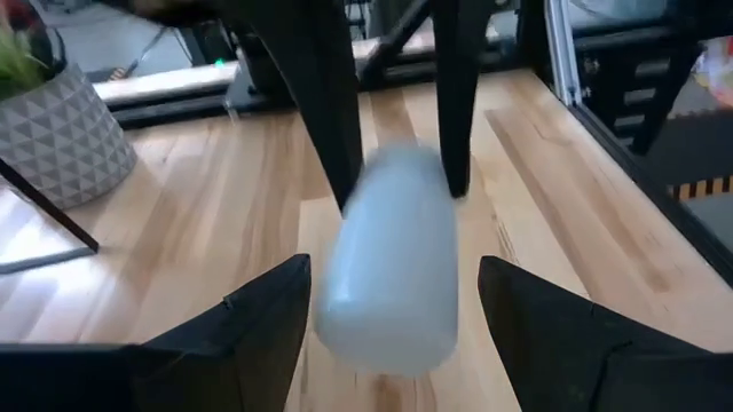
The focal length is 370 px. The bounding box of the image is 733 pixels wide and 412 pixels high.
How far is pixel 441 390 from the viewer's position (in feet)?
0.778

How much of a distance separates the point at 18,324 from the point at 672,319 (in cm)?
51.2

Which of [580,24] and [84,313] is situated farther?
[580,24]

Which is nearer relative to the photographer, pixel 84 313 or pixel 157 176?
pixel 84 313

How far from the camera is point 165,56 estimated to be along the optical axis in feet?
9.489

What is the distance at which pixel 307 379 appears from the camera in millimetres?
254

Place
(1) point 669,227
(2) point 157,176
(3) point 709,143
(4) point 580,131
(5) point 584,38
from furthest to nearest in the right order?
(3) point 709,143 > (5) point 584,38 > (2) point 157,176 > (4) point 580,131 > (1) point 669,227

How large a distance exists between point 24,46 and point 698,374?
1.687 feet

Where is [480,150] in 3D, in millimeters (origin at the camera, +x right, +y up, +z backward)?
(122, 64, -405)

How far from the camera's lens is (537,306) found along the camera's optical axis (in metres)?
0.076

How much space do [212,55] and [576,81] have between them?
1.658 meters

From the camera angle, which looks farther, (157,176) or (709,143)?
(709,143)

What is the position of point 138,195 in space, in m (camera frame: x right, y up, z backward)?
(-0.267, 0.016, -0.426)

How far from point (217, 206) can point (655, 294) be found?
1.296 ft

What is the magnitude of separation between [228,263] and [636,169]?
0.391 m

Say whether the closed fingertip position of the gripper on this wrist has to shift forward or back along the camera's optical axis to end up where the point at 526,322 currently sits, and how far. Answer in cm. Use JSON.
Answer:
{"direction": "back", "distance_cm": 2.8}

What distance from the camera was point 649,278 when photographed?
0.272 meters

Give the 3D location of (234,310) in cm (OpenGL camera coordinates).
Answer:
(-2.5, -1.9, -6.9)

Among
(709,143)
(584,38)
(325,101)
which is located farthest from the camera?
(709,143)

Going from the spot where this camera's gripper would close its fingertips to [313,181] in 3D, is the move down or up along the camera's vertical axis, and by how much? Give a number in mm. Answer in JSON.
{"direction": "up", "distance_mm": 49}

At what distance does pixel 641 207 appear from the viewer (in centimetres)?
31.9

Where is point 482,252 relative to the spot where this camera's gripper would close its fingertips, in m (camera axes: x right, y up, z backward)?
(0.085, -0.017, -0.199)

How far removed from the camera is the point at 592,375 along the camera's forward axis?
0.062 m

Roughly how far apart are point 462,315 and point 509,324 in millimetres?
193

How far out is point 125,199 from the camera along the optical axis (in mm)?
423

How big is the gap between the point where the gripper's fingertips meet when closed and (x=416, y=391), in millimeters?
164

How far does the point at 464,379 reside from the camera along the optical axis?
0.240m
